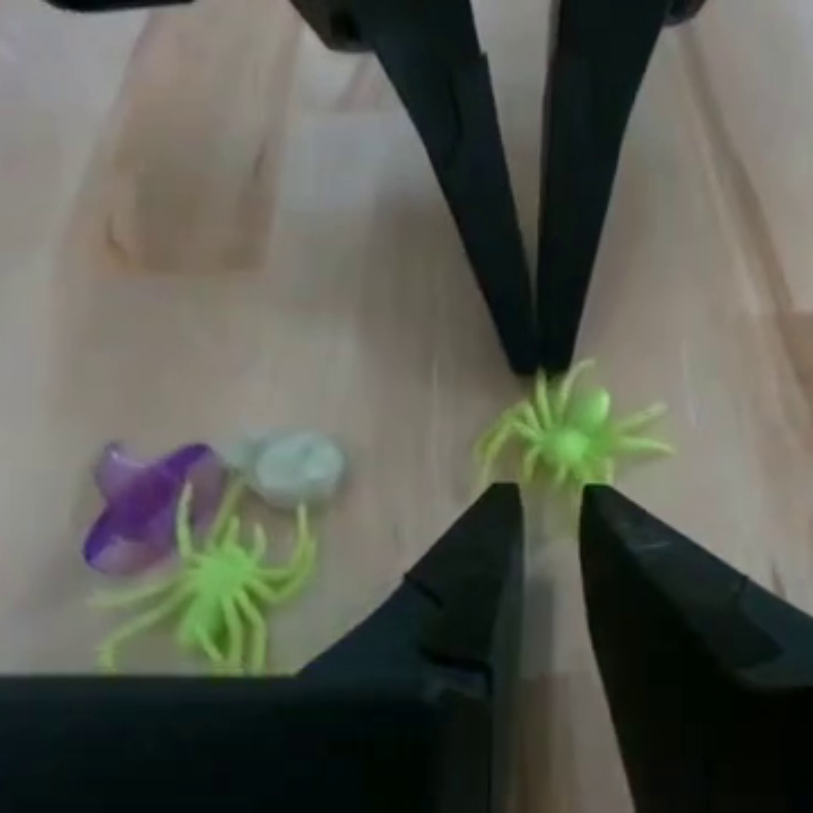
TCP approach distance the yellow-green spider at (570, 432) ... 1.8 centimeters.
sideways and up-down gripper shift to the yellow-green spider at (570, 432) ... 0.2 centimeters to the right, then 0.7 centimeters up.
